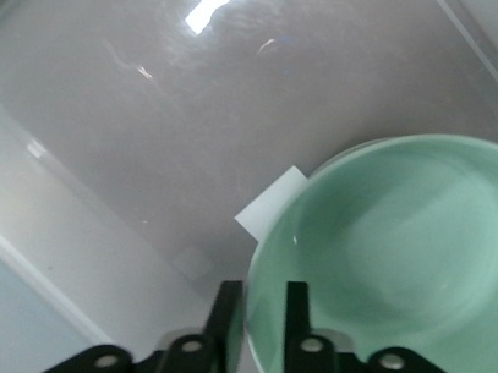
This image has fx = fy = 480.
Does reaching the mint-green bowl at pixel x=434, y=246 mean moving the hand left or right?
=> right
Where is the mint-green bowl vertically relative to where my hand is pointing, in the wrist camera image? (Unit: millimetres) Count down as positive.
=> -9
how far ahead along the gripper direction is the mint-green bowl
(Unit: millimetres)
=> 39
